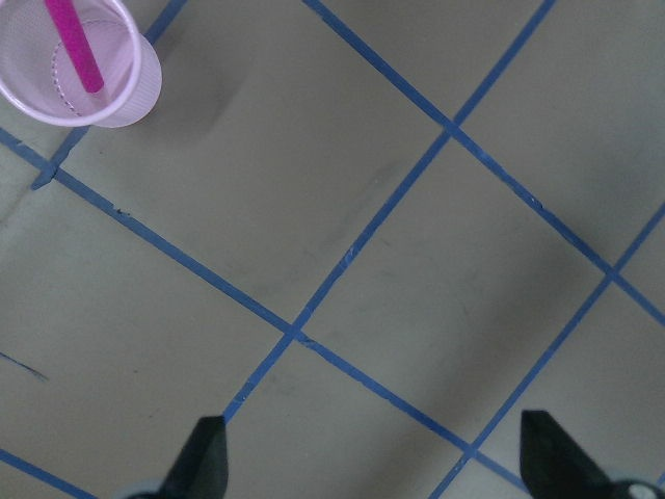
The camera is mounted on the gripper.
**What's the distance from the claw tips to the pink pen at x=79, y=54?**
About 10.7 in

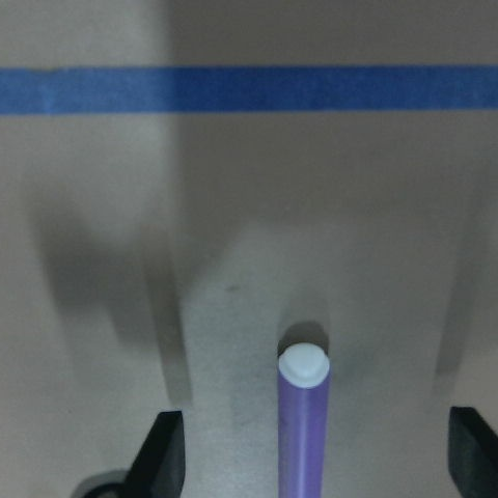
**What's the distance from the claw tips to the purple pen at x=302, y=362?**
About 1.2 in

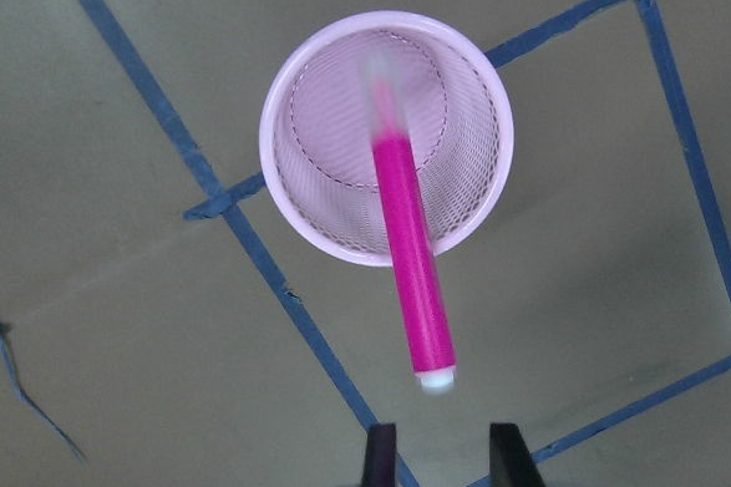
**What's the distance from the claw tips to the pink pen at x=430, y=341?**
About 1.6 in

